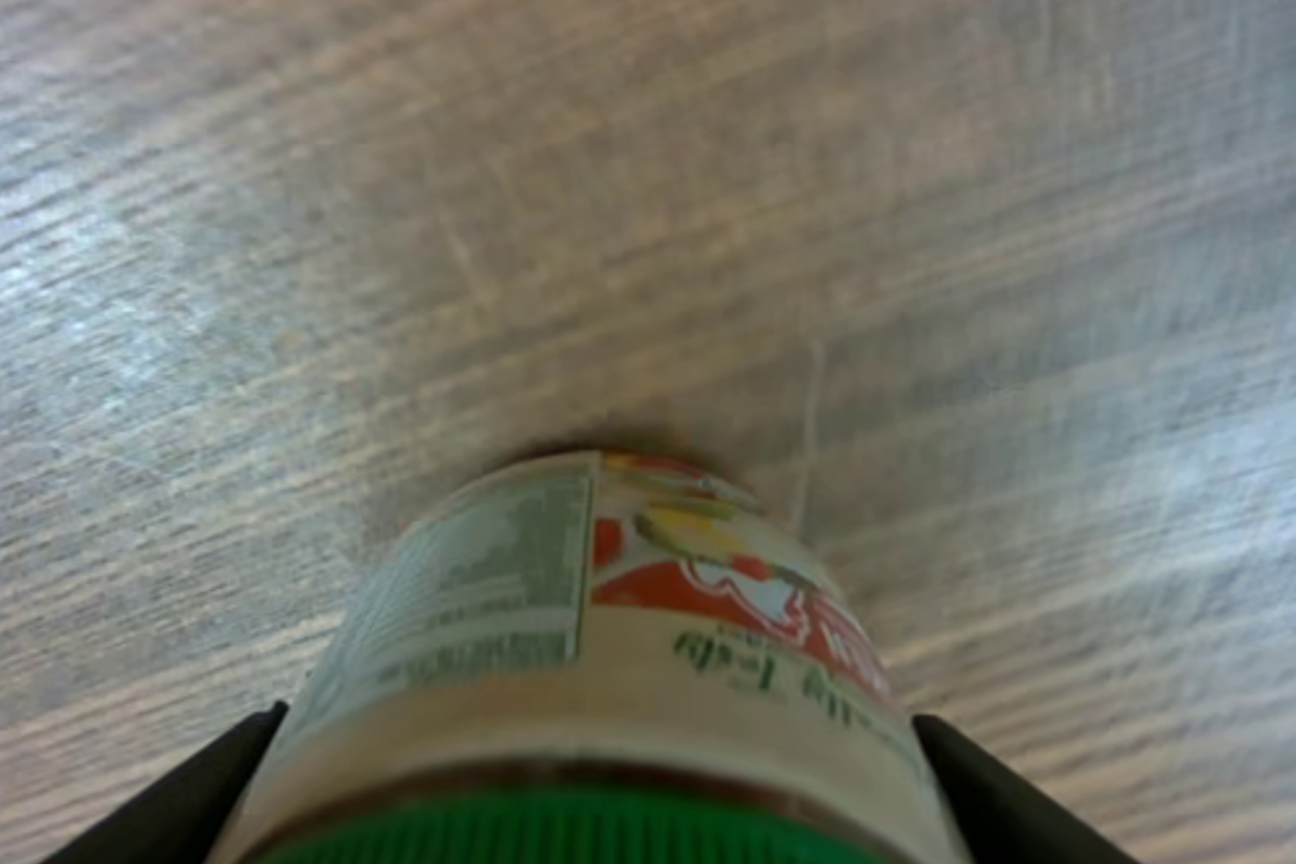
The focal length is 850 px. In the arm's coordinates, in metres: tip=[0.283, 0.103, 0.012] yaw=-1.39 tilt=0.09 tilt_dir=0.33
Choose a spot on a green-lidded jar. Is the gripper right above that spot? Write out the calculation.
Green-lidded jar: pixel (558, 606)
Spot straight below the gripper: (601, 634)
Offset right in the picture ≈ -0.004 m
Offset up in the picture ≈ 0.025 m
Picture right, in the arm's axes = (cos(yaw), sin(yaw)) = (cos(-1.39), sin(-1.39)) = (0.180, -0.984)
Picture up, in the arm's axes = (-sin(yaw), cos(yaw)) = (0.984, 0.180)
Move = offset right × picture right + offset up × picture up = -0.004 × (0.180, -0.984) + 0.025 × (0.984, 0.180) = (0.024, 0.008) m
Goal = tip + move = (0.283, 0.103) + (0.024, 0.008) = (0.307, 0.111) m
Length of the move = √(0.024² + 0.008²) = 0.025 m
Lined up (within 0.02 m)? 0.025 ≥ 0.02, so no
